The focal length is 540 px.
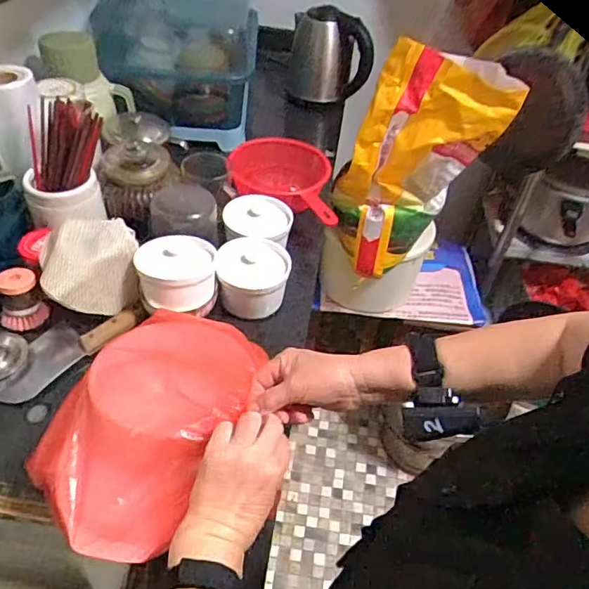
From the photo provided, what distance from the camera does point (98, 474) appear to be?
50.9 centimetres

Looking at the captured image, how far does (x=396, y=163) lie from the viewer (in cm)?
107.6

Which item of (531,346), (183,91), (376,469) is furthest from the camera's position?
(376,469)

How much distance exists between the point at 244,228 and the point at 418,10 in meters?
0.853

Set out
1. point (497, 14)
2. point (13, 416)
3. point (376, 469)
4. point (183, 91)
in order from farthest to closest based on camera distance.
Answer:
1. point (376, 469)
2. point (497, 14)
3. point (183, 91)
4. point (13, 416)

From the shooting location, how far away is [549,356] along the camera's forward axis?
0.485m

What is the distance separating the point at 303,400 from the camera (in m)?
0.528

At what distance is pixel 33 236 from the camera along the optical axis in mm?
746

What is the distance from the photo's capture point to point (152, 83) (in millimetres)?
1010

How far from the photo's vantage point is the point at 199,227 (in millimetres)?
802

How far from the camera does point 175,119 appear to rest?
1.117m

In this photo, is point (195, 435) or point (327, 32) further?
point (327, 32)

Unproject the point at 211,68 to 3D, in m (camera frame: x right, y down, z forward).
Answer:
(-0.185, -0.502, 1.191)

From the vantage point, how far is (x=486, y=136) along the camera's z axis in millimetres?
1011

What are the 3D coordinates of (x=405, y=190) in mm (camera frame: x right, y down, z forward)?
(232, -219, 1122)

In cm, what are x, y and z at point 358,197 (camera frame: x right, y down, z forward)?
(13.5, -20.3, 112.7)

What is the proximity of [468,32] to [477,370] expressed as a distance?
44.99 inches

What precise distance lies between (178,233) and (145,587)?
454mm

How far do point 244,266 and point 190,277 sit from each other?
0.093 meters

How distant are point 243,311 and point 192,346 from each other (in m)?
0.182

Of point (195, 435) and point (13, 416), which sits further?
point (13, 416)

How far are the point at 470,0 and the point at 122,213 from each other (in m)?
0.990

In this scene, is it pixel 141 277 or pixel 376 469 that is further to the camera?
pixel 376 469
